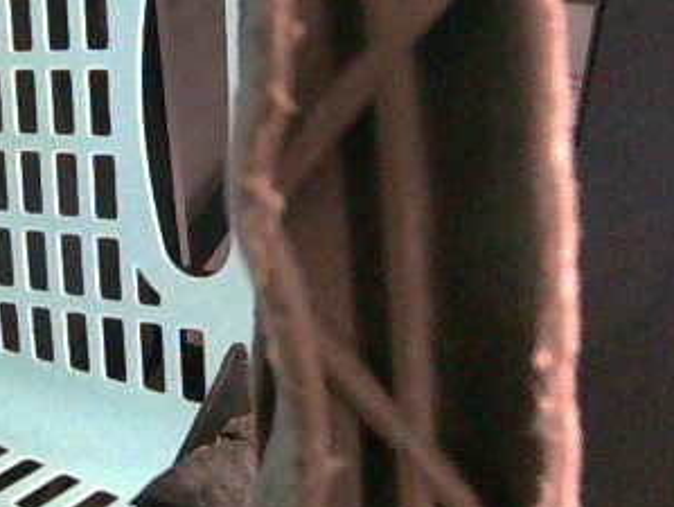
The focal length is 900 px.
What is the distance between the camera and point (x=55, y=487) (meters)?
0.278m
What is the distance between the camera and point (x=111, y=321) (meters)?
0.287m
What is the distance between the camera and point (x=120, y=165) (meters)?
0.269m
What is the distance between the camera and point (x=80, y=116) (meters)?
0.270m
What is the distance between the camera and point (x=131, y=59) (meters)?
0.259m
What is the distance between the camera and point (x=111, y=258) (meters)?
0.280m
